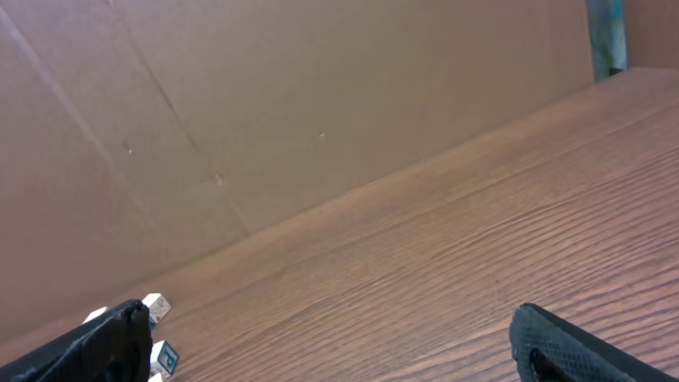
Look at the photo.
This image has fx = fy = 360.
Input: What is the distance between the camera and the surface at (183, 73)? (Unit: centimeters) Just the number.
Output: 54
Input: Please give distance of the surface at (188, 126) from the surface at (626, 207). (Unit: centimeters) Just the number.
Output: 57
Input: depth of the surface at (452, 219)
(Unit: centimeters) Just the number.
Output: 44
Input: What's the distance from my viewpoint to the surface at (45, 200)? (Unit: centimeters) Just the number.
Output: 60
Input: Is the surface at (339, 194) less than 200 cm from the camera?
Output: yes
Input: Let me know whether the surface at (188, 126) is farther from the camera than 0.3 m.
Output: yes
